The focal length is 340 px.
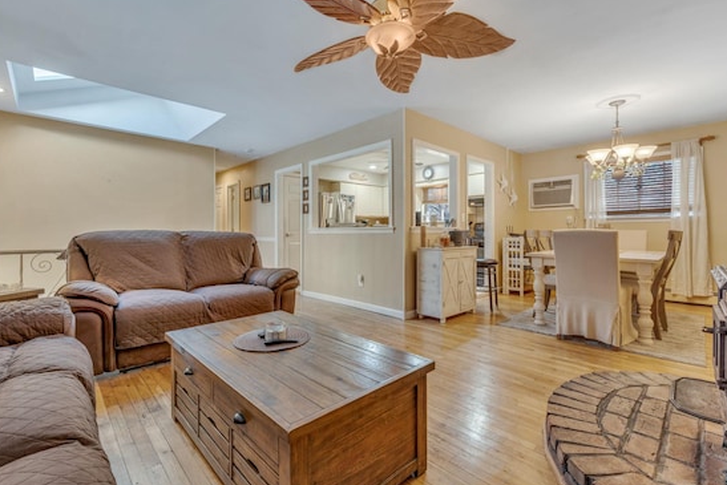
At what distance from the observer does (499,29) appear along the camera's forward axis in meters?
2.28

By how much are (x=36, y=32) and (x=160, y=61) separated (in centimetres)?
74

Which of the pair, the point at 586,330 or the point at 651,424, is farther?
the point at 586,330

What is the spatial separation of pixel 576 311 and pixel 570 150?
11.4 feet

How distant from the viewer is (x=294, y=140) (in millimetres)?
5144

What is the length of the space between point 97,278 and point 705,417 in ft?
13.4

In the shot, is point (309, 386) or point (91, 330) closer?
point (309, 386)

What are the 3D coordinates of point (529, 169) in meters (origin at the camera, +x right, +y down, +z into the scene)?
(2.94, -1.30, 5.90)

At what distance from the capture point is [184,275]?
3288mm

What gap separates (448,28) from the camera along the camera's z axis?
1.64 metres

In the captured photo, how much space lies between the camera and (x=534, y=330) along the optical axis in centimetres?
338

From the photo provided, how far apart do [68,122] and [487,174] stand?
19.3 feet

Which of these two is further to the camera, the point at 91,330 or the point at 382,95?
the point at 382,95

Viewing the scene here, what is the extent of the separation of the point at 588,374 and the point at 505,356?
578mm

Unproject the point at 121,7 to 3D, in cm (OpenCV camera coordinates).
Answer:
(-150, -146, 204)

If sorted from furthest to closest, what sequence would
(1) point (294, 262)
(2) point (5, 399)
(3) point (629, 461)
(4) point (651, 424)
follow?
(1) point (294, 262) > (4) point (651, 424) > (3) point (629, 461) > (2) point (5, 399)

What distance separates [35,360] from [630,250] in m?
5.61

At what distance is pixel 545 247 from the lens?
16.7 feet

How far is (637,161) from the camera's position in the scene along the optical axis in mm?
4214

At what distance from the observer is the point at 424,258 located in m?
3.84

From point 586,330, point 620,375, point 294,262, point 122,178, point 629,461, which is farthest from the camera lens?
point 294,262

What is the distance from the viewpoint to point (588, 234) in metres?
2.82

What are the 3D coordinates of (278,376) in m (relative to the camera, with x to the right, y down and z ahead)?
(-0.33, 0.52, 1.31)
